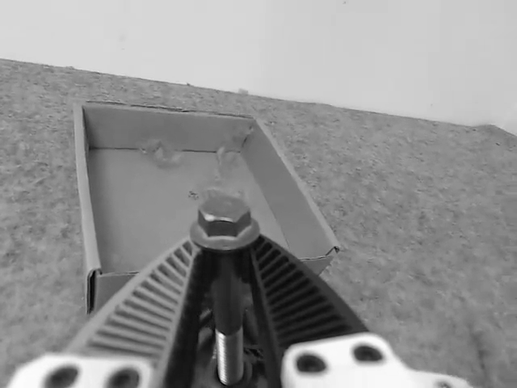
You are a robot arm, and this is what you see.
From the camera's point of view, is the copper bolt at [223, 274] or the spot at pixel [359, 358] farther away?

The copper bolt at [223, 274] is further.

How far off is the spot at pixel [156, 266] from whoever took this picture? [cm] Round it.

Estimated at 11 cm.

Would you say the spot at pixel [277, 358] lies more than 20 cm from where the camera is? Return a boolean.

False

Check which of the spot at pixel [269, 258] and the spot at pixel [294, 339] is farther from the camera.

I think the spot at pixel [269, 258].

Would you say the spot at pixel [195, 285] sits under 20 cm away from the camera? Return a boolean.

True

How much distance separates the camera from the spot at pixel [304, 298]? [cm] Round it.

That's 9 cm.

